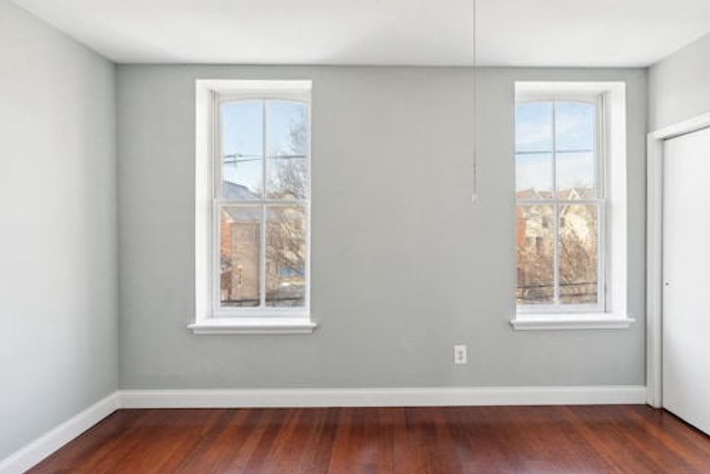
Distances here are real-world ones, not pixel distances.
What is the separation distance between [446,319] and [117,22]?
9.23 ft

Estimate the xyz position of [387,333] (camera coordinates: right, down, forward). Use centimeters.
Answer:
(24, 71, 340)

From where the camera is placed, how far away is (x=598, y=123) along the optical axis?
3543 millimetres

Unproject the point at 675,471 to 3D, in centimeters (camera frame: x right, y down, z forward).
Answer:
(173, 127, 238)

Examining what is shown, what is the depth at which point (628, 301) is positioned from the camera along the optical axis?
3329mm

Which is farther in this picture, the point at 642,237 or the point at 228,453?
the point at 642,237

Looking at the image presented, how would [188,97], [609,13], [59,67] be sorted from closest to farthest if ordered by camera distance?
[609,13]
[59,67]
[188,97]

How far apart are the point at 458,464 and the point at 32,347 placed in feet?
8.03

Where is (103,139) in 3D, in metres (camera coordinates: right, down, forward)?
(-1.73, -0.68, 3.35)

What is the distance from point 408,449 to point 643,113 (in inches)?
114

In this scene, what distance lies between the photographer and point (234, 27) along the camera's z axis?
9.14ft

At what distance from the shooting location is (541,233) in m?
3.52

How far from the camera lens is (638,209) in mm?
3291

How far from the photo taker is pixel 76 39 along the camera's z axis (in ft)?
9.98

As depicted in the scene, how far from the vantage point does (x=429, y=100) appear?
3.35 metres

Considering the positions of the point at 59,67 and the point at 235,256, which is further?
the point at 235,256

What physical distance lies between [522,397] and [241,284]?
7.53 feet

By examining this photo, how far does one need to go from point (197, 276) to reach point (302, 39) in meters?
1.84

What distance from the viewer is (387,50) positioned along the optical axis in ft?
10.1

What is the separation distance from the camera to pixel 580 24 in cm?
259

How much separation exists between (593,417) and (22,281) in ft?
11.8

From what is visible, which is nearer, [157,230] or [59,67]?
[59,67]

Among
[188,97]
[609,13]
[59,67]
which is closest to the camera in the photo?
[609,13]
